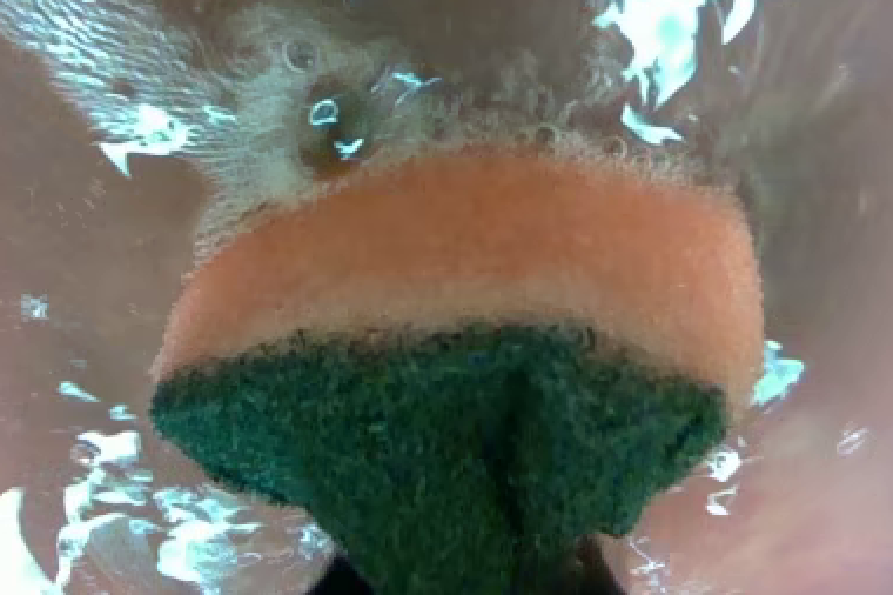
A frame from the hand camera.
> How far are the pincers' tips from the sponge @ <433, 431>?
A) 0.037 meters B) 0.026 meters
A
